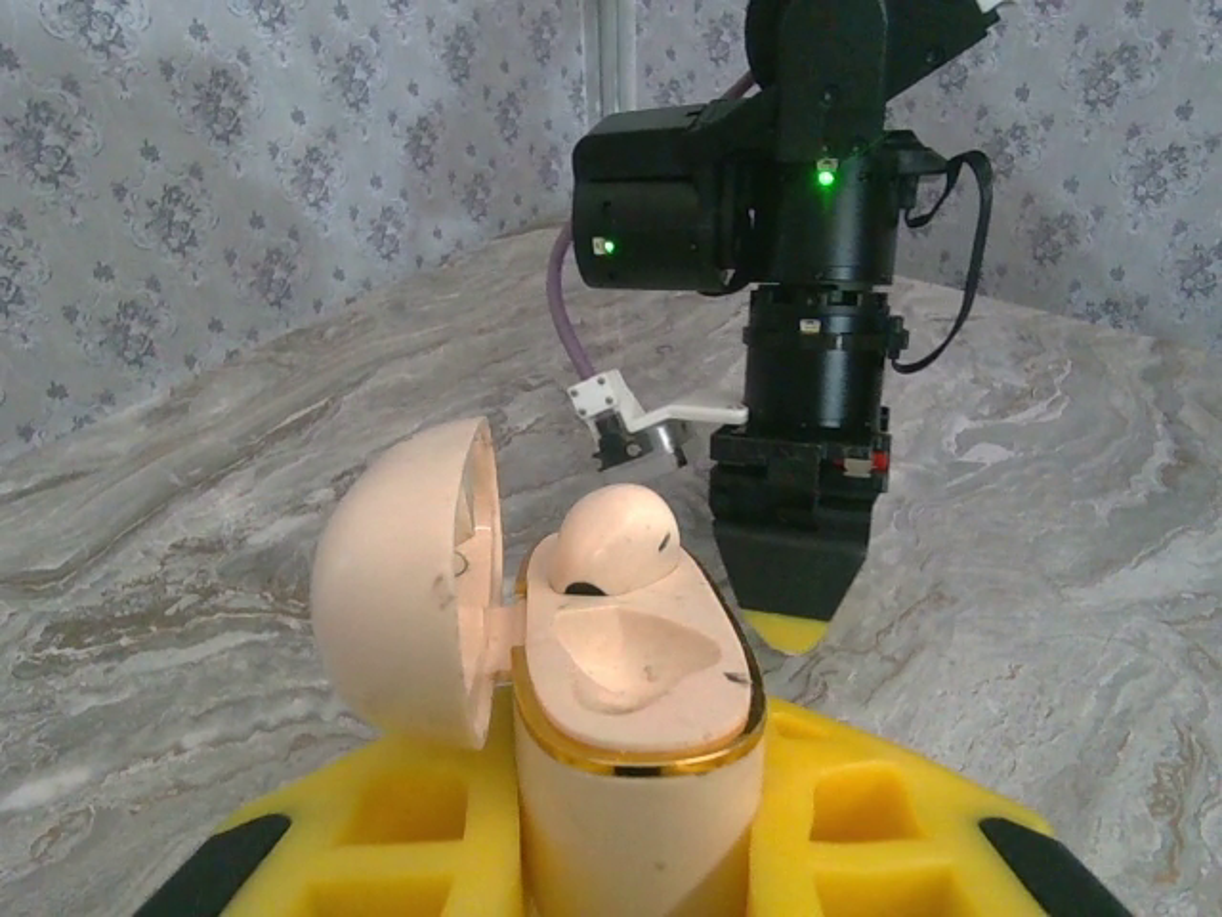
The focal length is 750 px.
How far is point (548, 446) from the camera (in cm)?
47.4
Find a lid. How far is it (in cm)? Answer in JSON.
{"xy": [413, 625], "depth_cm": 6.0}
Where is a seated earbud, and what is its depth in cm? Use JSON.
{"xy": [617, 543], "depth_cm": 7.3}
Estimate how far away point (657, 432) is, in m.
0.299
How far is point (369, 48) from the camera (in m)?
0.599
